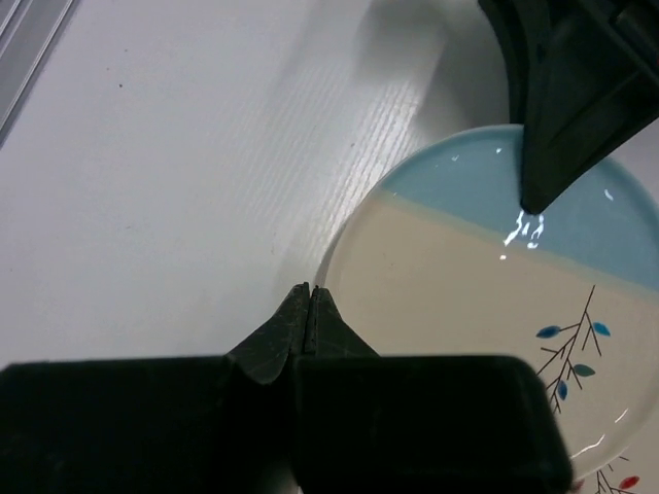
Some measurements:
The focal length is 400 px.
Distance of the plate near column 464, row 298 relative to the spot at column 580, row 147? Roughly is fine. Somewhere around 10 cm.
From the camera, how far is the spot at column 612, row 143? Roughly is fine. About 20 cm.
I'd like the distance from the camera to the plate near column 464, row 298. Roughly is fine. Around 22 cm.
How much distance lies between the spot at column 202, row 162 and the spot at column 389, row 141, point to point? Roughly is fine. Straight line: 12 cm.
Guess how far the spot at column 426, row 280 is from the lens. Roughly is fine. Its depth is about 23 cm.
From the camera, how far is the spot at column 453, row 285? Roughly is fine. Its depth is about 22 cm.
